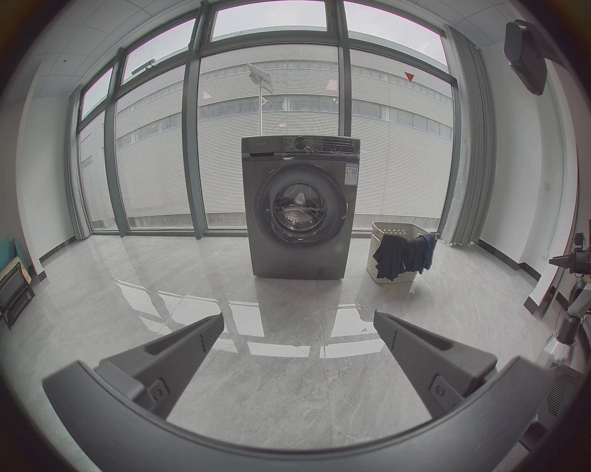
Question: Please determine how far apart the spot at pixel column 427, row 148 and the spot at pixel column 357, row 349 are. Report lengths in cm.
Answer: They're about 204 centimeters apart.

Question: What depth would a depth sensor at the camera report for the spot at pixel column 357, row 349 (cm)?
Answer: Roughly 57 centimeters from the viewpoint.

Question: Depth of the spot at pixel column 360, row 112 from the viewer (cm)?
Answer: The spot at pixel column 360, row 112 sits about 123 centimeters away.

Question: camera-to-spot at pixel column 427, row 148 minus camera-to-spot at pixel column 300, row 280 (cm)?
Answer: About 30 centimeters.

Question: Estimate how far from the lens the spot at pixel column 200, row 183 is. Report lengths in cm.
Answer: About 151 centimeters from the camera.

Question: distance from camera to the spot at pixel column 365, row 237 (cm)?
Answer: I'd estimate 166 centimeters.

